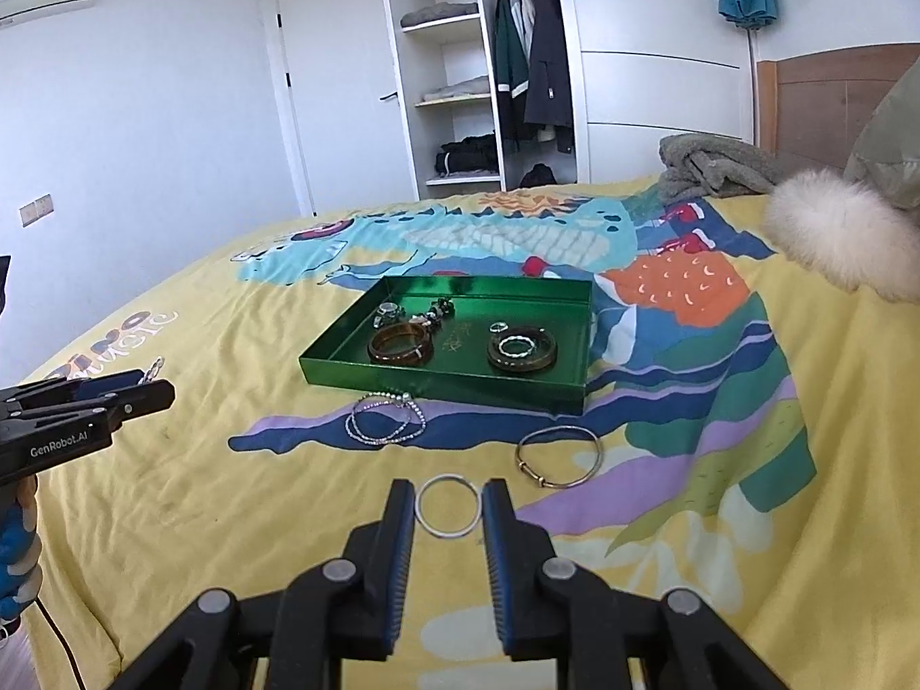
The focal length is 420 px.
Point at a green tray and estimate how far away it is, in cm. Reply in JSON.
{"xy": [464, 347], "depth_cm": 46.8}
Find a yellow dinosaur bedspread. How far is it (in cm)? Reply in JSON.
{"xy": [799, 439], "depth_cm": 20.5}
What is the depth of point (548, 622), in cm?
6.8
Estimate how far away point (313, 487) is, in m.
0.33
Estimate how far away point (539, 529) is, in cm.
9.5
